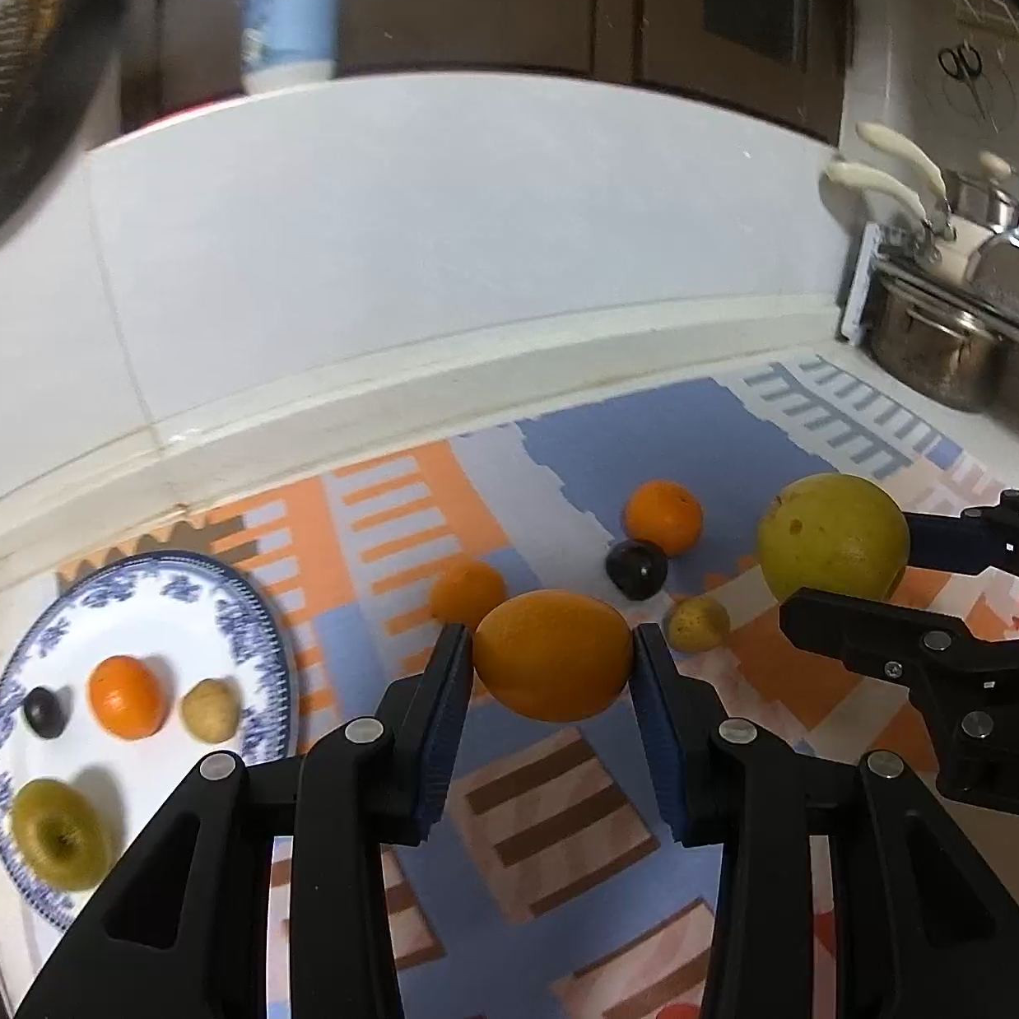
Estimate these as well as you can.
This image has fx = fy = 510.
Question: in the image, relative to the dark fruit at (635, 564), is the green fruit at (832, 533) left or right?
Answer: right

Question: To reach the plate at (183, 611), which way would the green fruit at (832, 533) need to slide across the image, right or left?
Answer: left

Question: Hey, can you tell me if the dark fruit at (635, 564) is narrower than 0.6 in? Write 1 for yes and 0 for no.
Answer: 0

Question: to bring the green fruit at (832, 533) to the dark fruit at (635, 564), closer to camera or farther from camera?
Answer: farther

Question: Answer farther or closer: relative to the camera, which way must the plate at (183, 611) move to reach the green fruit at (832, 533)?
Answer: closer

